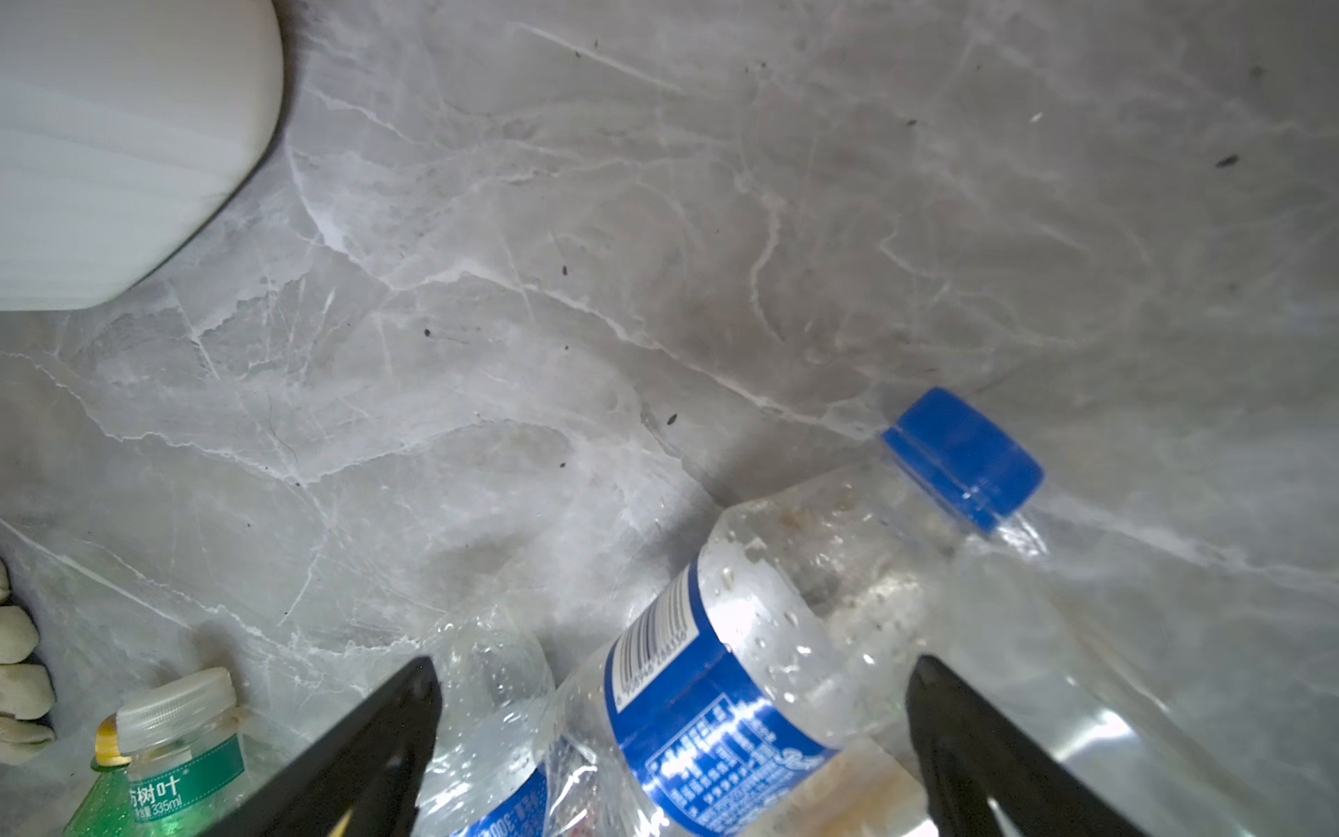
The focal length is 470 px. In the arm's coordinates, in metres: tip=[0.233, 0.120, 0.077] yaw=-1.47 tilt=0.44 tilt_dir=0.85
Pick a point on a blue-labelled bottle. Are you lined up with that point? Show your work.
Blue-labelled bottle: pixel (759, 637)
Spot straight below the gripper: (693, 631)
Error right in the image ≈ 0.015 m
Error up in the image ≈ 0.002 m
Image right, in the arm's axes = (cos(yaw), sin(yaw)) = (cos(-1.47), sin(-1.47)) = (0.101, -0.995)
Image up, in the arm's axes = (-sin(yaw), cos(yaw)) = (0.995, 0.101)
Move = error right × image right + error up × image up = 0.015 × (0.101, -0.995) + 0.002 × (0.995, 0.101) = (0.004, -0.015) m
New position = tip + move = (0.233, 0.120) + (0.004, -0.015) = (0.237, 0.105) m
Distance to move = √(0.004² + (-0.015)²) = 0.016 m
Lined up (within 0.02 m)? 0.016 < 0.02, so yes
